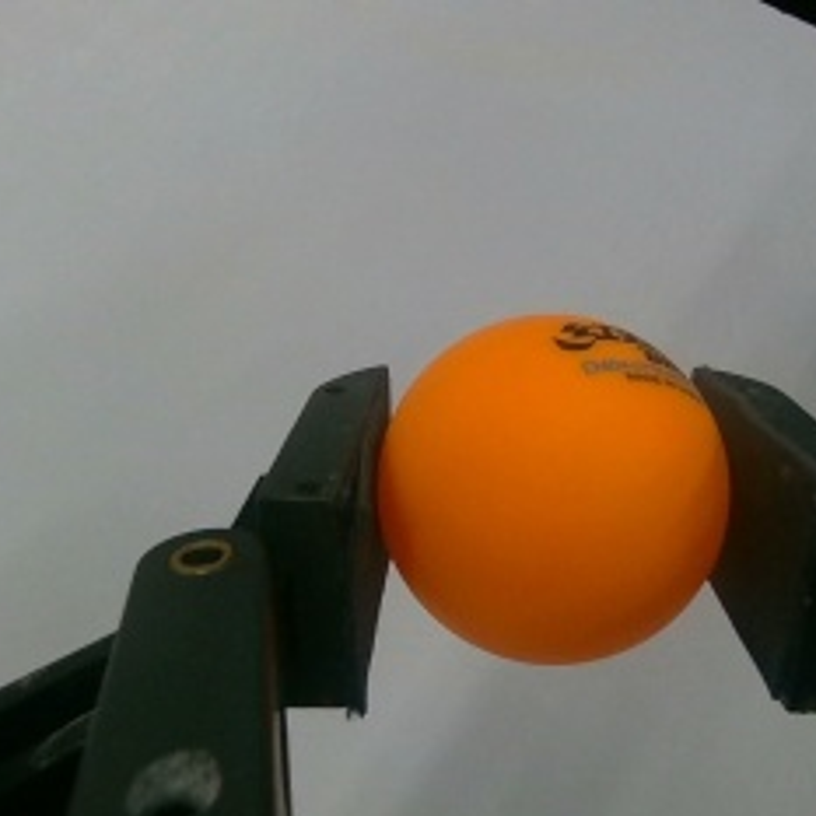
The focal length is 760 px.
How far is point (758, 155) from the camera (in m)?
0.309
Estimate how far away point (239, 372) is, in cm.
22.2
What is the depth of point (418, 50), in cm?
31.3
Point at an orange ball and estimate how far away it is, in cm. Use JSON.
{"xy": [551, 457], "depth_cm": 8.1}
